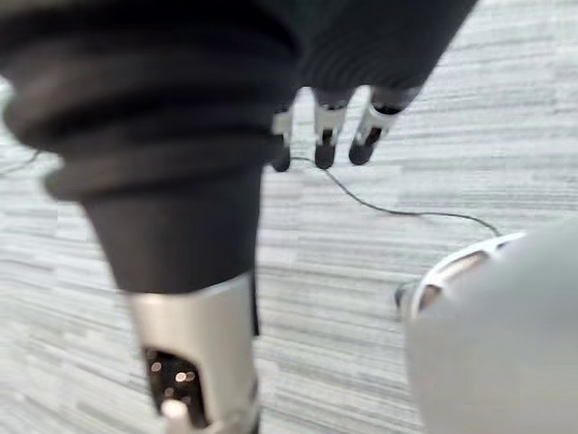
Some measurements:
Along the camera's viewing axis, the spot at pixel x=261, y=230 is 69 cm out.
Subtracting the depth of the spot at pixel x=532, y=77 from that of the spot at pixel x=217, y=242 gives -42 cm.
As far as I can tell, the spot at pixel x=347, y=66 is 7 cm from the camera.
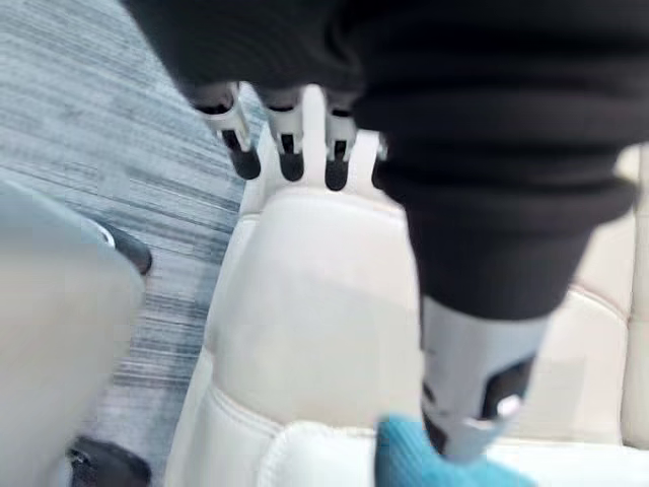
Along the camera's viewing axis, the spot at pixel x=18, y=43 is 47 cm out.
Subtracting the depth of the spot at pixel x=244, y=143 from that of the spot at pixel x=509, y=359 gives -10 cm.
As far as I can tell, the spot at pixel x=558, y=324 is 32 cm from the camera.
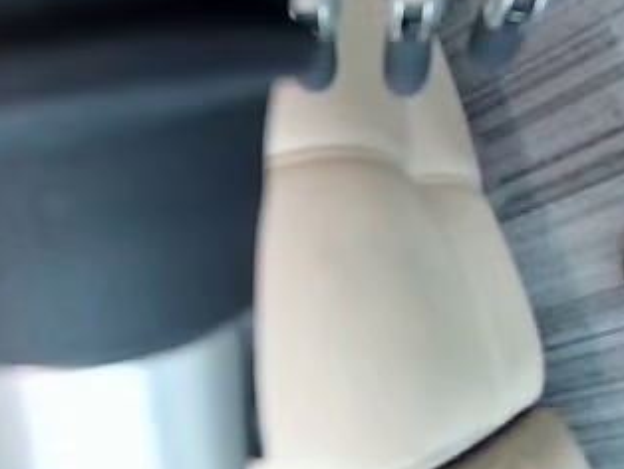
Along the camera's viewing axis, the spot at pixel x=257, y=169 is 6 cm out.
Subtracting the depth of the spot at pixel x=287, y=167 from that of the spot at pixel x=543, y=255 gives 24 cm.
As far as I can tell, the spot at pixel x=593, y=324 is 58 cm from the camera.
